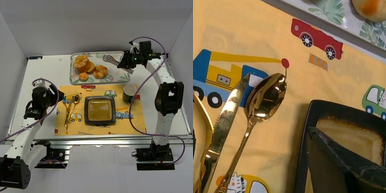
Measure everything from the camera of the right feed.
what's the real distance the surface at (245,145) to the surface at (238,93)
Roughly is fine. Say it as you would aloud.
Sixty-four millimetres.
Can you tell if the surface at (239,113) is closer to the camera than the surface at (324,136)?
No.
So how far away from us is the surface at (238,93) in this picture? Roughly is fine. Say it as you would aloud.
Three hundred three millimetres.
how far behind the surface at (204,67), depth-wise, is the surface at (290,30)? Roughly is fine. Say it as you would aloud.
Seventy-eight millimetres.
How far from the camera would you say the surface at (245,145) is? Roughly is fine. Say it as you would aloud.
Three hundred four millimetres.
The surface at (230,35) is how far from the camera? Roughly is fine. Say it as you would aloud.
Three hundred three millimetres.
